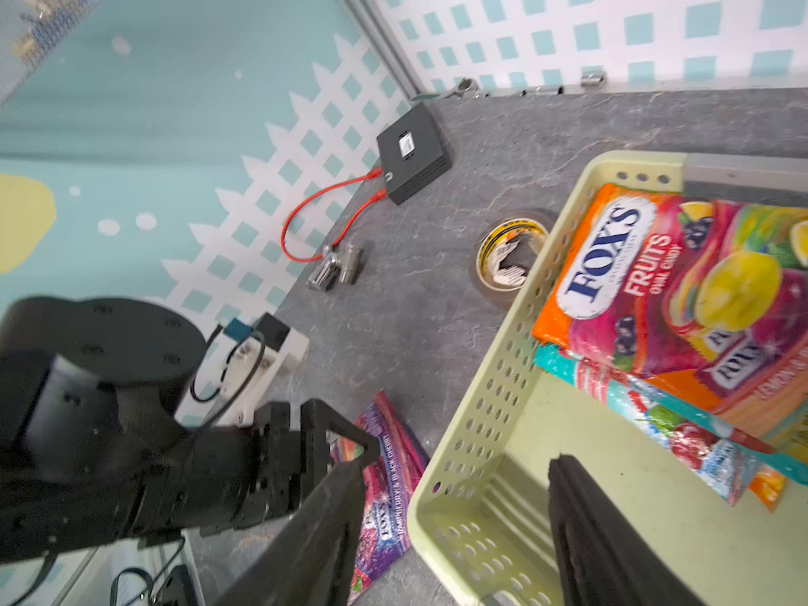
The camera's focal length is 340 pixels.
I need the approach-axis distance from the fingertips to the teal bag @ (703, 417). Tell me briefly. Answer: Something like 7.3 cm.
Horizontal alignment with the teal bag @ (703, 417) requires moving which way, left or right? Tell me briefly. Answer: right
